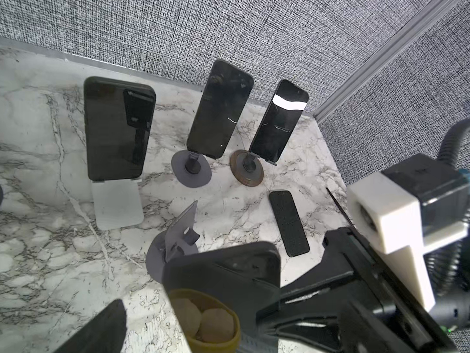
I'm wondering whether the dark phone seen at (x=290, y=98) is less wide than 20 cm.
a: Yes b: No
a
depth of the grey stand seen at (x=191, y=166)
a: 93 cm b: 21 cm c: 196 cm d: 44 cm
d
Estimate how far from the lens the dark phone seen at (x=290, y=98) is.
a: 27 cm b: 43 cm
b
